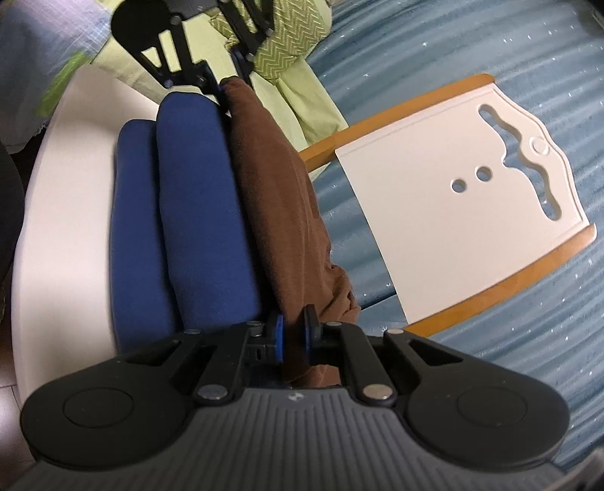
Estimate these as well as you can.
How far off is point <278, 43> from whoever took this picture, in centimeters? Its depth is about 70.8 centimeters.
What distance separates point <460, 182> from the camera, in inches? Point <460, 182> sits about 13.1 inches away.
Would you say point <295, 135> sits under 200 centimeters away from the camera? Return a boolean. True
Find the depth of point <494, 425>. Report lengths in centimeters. It's roughly 3.9 centimeters from the lens.
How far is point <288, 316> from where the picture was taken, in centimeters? Estimated at 12.1 centimeters.
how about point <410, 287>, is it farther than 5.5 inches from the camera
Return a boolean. True
